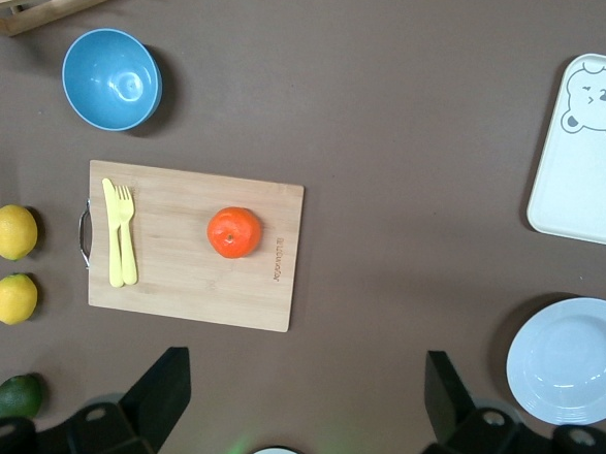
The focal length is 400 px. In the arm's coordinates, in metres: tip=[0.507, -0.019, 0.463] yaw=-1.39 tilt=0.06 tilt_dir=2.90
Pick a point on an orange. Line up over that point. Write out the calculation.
Orange: pixel (234, 227)
Where the gripper would land: (334, 219)
Gap right in the picture ≈ -0.137 m
Gap up in the picture ≈ 0.000 m
Picture right, in the arm's axes = (cos(yaw), sin(yaw)) = (cos(-1.39), sin(-1.39)) = (0.180, -0.984)
Picture up, in the arm's axes = (-sin(yaw), cos(yaw)) = (0.984, 0.180)
Move = gap right · picture right + gap up · picture up = -0.137 · (0.180, -0.984) + 0.000 · (0.984, 0.180) = (-0.025, 0.135) m
Goal = tip + move = (0.507, -0.019) + (-0.025, 0.135) = (0.482, 0.116) m
Distance to move = √((-0.025)² + 0.135²) = 0.137 m
Lined up before the move (within 0.02 m)? 0.137 ≥ 0.02, so no
